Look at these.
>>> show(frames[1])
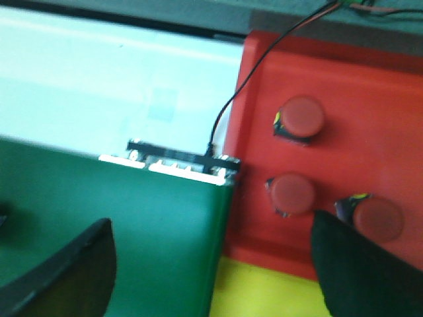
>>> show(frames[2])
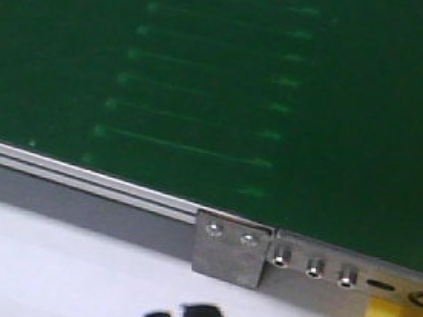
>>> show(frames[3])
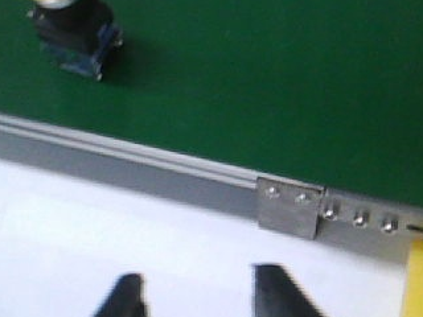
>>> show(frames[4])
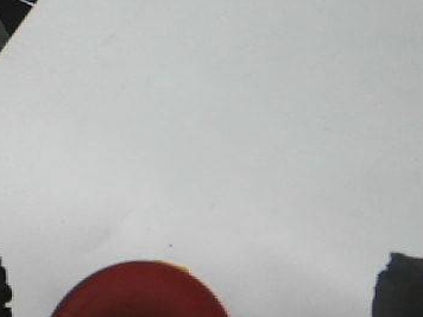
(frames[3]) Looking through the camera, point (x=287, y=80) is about 13.9 inches away.
